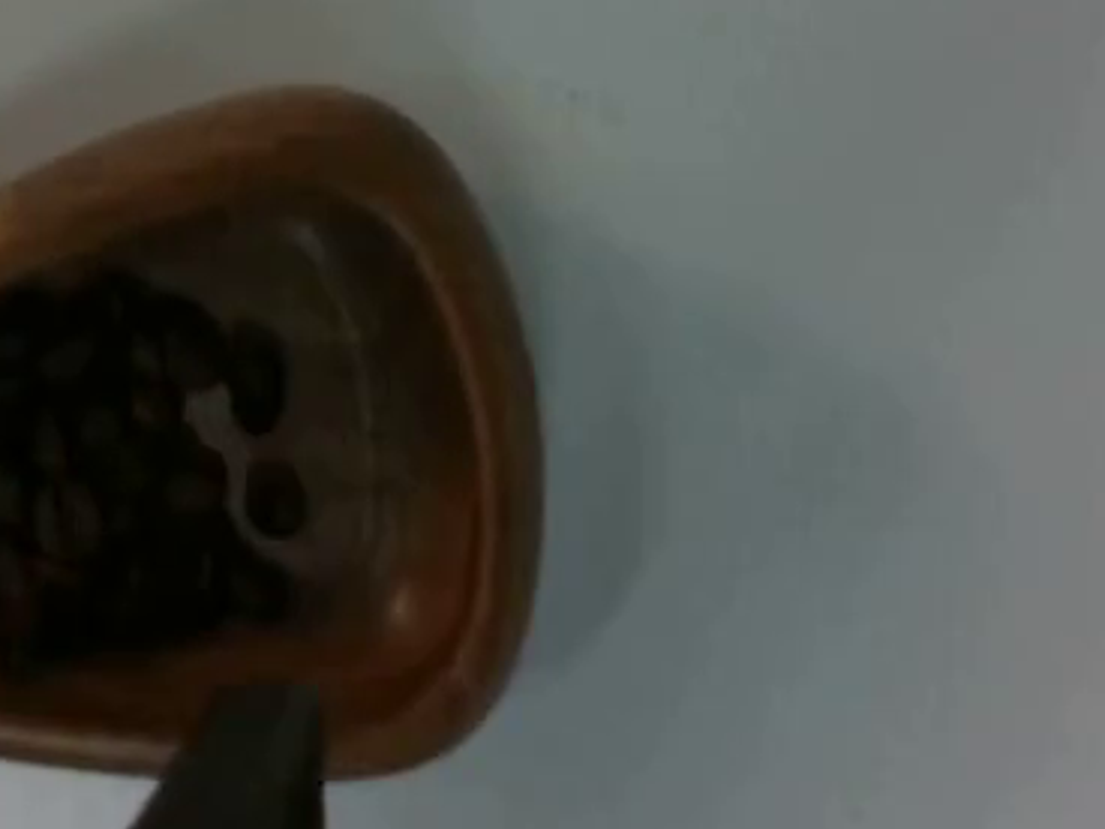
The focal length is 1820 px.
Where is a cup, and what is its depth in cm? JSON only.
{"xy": [481, 437], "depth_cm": 20.2}
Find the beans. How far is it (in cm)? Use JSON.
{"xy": [16, 494], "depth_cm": 20.3}
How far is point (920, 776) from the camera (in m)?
0.236
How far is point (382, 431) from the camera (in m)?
0.212
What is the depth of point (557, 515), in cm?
22.5
